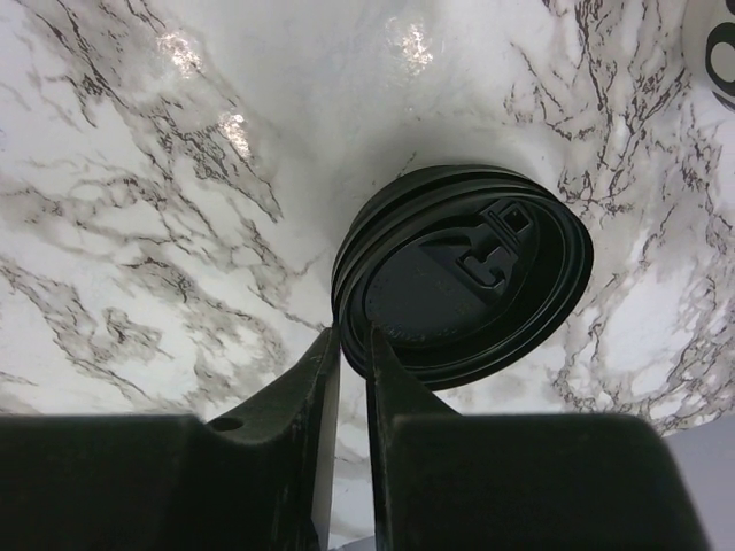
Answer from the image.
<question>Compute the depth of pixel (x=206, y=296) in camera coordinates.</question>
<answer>182 mm.</answer>
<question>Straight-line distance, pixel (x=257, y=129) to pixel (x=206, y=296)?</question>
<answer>It's about 75 mm.</answer>
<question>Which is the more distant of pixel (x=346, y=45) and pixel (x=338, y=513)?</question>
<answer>Looks like pixel (x=338, y=513).</answer>
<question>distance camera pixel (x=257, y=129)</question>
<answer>I'd estimate 140 mm.</answer>
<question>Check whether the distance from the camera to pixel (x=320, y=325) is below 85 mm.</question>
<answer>no</answer>
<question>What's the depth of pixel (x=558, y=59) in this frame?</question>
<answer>138 mm from the camera.</answer>
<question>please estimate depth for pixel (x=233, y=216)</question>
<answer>About 159 mm from the camera.</answer>
